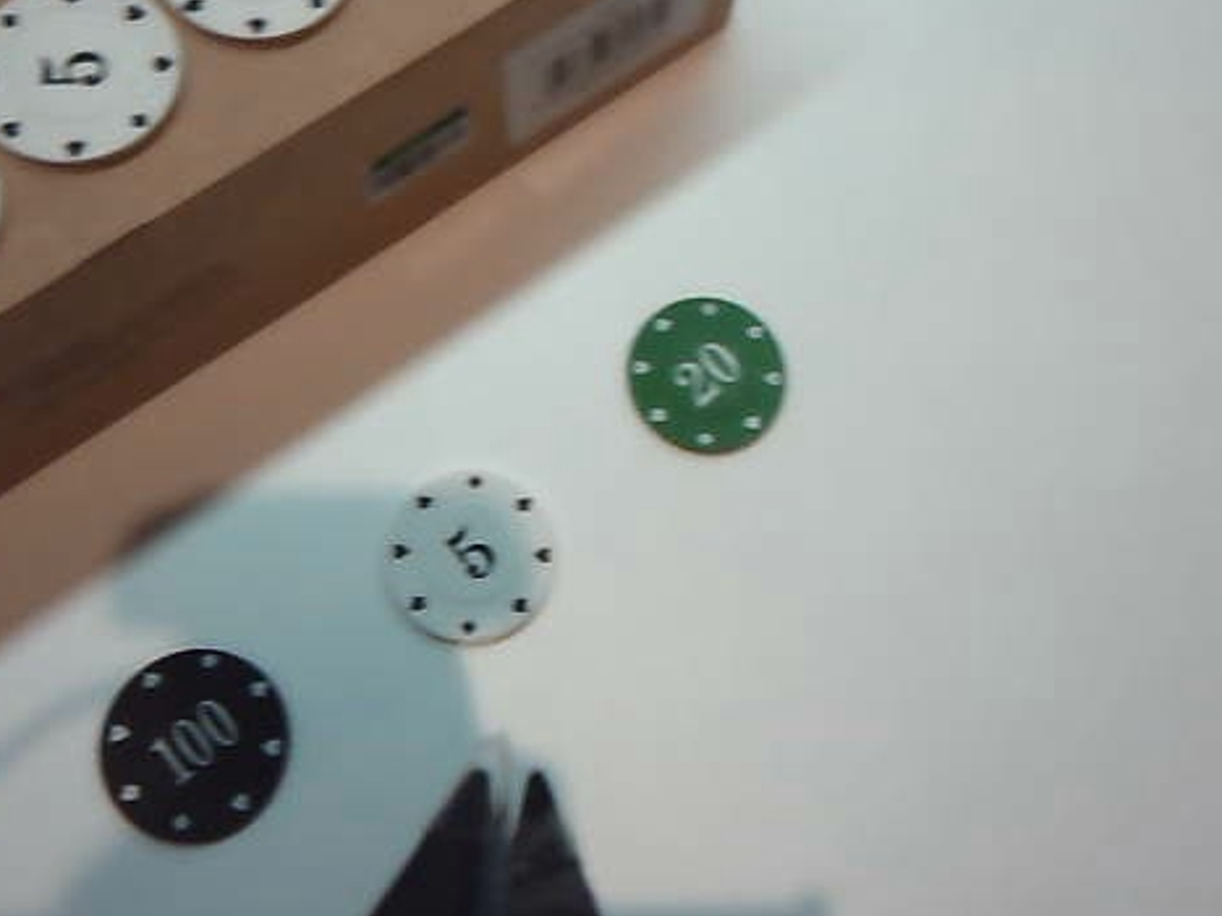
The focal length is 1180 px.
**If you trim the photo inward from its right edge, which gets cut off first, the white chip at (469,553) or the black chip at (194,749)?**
The white chip.

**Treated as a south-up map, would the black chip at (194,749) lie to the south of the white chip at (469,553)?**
No.

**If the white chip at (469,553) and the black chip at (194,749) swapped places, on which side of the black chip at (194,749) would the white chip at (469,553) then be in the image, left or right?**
Left.

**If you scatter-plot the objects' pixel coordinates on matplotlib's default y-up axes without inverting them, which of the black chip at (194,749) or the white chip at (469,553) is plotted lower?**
The white chip.

